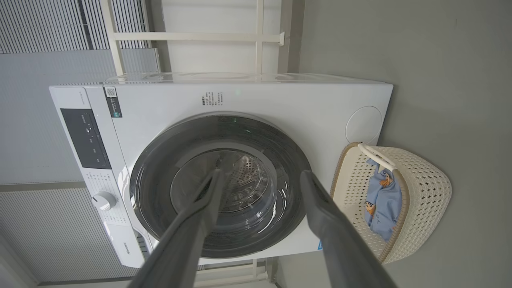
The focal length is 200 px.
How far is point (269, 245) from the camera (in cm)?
60.3
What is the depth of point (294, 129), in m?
0.500
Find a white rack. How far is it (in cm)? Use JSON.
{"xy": [216, 37], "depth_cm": 104.6}
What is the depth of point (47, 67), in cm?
103.6
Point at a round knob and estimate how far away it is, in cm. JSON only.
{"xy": [103, 199], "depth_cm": 51.7}
